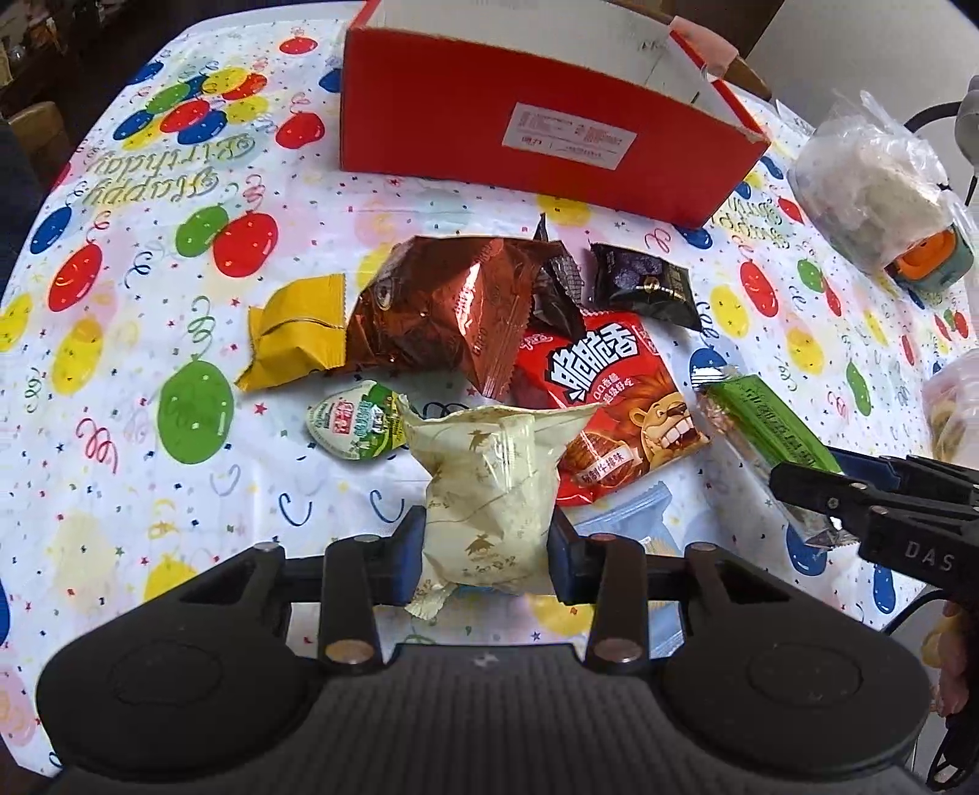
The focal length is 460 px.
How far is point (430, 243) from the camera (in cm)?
19.2
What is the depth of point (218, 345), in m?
0.20
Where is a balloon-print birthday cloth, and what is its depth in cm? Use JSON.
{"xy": [208, 191], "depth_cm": 23.9}
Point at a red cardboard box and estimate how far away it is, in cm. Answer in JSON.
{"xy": [582, 100], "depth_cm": 21.9}
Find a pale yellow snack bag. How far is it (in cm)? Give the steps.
Pixel: (491, 459)
Endpoints: (488, 585), (497, 405)
Size in the image = √((497 - 488)² + (585 - 405)²) = 180 px
Physical size ≈ 5.6 cm
Distance = focal length · physical size / size in the image = 460 · 5.6 / 180 = 14.3 cm
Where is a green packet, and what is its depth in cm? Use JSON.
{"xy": [358, 423], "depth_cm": 19.4}
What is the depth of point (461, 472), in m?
0.14
